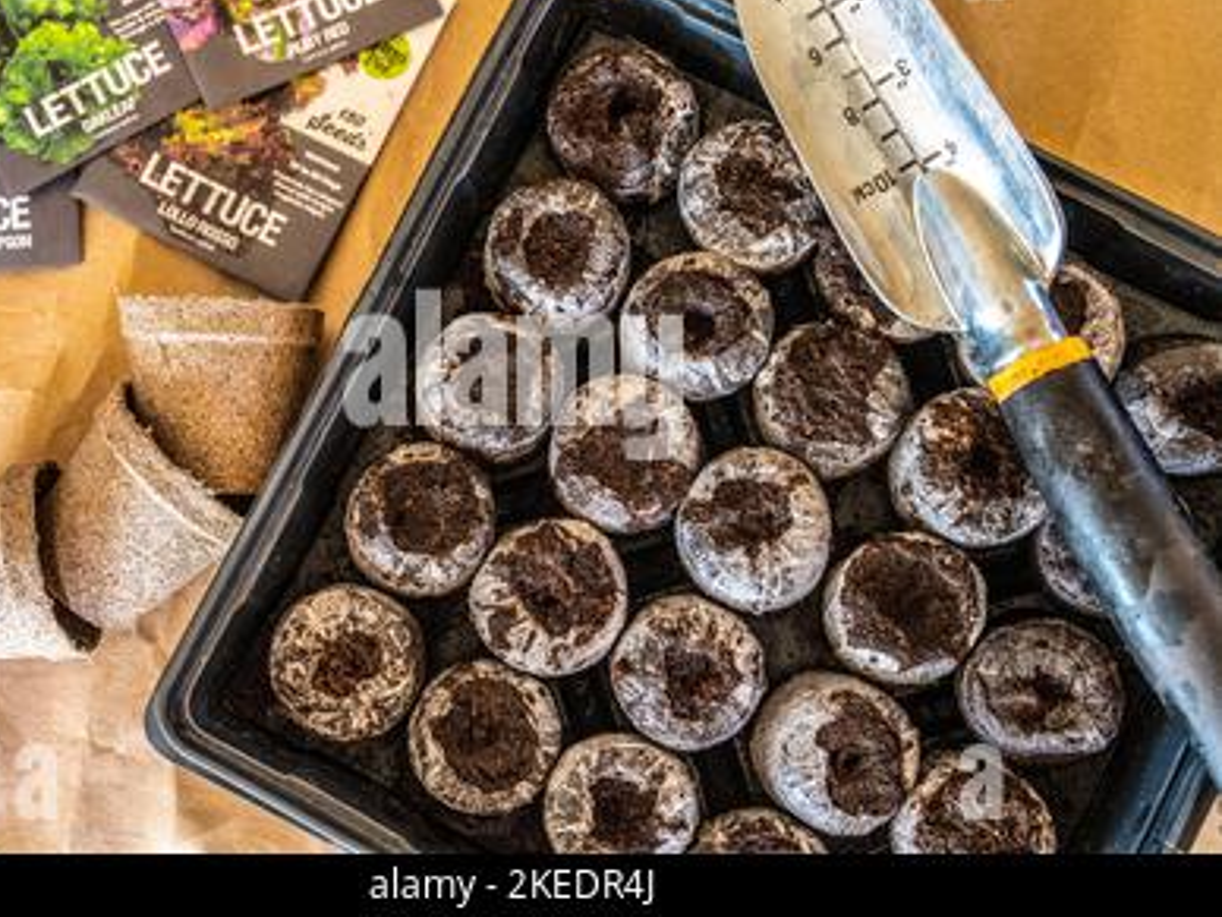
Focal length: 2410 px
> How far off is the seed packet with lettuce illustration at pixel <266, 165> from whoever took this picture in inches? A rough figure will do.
Approx. 28 inches.
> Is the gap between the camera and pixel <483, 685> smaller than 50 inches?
Yes.
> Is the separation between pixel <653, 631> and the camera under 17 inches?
No.
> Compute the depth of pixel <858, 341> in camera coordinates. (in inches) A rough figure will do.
Approx. 25 inches.
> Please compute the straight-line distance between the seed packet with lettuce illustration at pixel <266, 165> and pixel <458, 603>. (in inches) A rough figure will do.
Approx. 6 inches.
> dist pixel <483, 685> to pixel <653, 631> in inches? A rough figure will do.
Approx. 2 inches.
